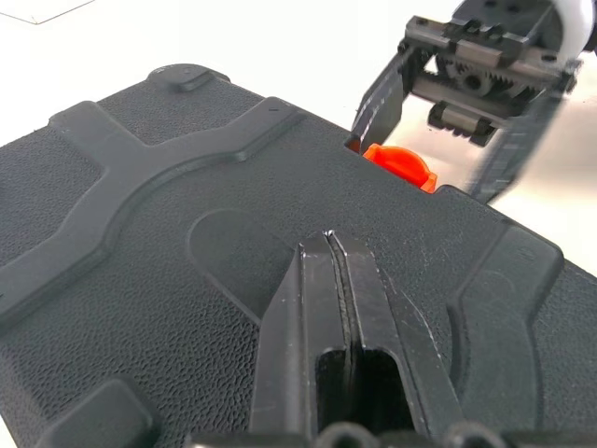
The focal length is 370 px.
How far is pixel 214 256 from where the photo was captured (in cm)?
11.4

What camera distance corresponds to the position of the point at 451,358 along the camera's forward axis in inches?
3.81

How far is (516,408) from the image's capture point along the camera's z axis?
90 mm

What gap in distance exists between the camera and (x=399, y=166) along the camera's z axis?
14.7 cm

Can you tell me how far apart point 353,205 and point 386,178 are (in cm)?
2.0

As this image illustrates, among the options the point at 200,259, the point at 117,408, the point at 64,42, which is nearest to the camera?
the point at 117,408

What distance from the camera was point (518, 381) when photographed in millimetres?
94

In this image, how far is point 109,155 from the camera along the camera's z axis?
14.3 centimetres

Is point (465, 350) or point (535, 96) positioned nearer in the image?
point (465, 350)

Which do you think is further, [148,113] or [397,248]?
[148,113]

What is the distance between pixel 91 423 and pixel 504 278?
118 mm

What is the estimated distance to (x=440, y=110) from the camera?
185 millimetres

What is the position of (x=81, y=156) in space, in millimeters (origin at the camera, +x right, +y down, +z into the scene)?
(-86, -28, 146)

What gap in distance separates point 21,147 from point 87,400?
0.11m

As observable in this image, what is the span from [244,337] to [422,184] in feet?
0.29

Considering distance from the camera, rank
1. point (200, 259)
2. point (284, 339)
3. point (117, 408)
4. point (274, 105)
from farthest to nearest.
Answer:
point (274, 105) → point (200, 259) → point (117, 408) → point (284, 339)

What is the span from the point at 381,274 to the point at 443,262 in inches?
2.05

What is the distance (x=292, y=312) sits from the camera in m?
0.07

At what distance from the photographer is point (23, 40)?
297 millimetres

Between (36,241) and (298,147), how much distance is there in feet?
0.32

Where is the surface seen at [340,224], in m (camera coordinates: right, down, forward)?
(0.014, 0.000, 0.123)

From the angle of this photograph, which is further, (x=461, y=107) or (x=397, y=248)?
(x=461, y=107)

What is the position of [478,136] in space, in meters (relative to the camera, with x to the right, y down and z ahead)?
(0.090, -0.045, 0.184)
